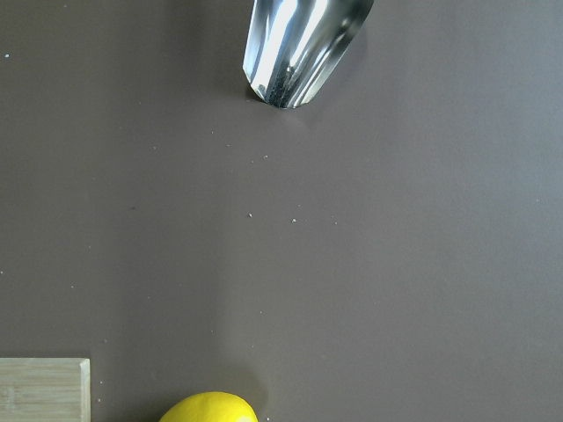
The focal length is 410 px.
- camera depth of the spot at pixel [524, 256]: 372 mm.
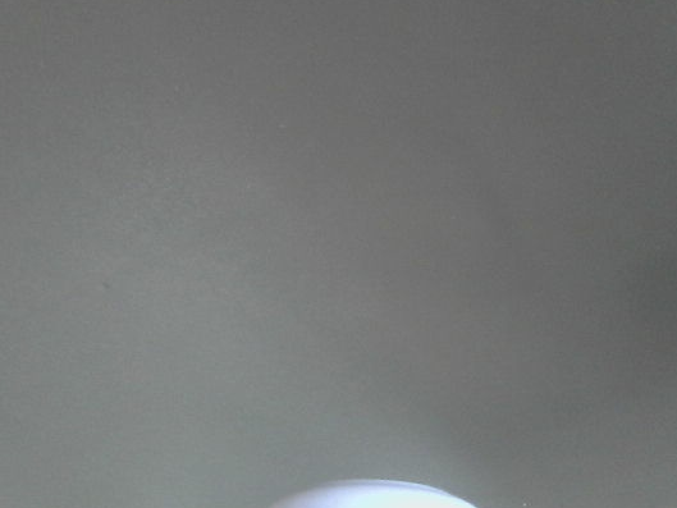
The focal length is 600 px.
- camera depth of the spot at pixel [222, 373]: 331 mm.
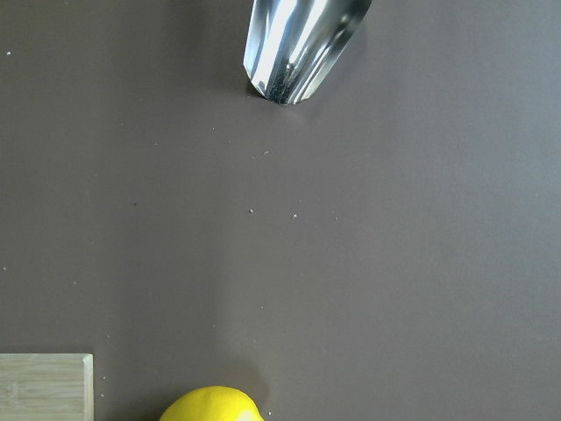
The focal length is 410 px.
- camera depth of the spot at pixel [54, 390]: 357 mm.
